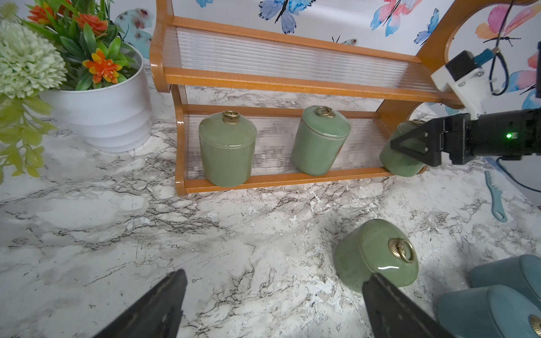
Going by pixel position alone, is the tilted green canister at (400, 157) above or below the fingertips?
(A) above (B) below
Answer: (A) above
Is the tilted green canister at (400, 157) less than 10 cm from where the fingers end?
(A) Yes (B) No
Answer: (B) No
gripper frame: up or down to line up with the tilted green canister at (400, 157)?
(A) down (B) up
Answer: (A) down
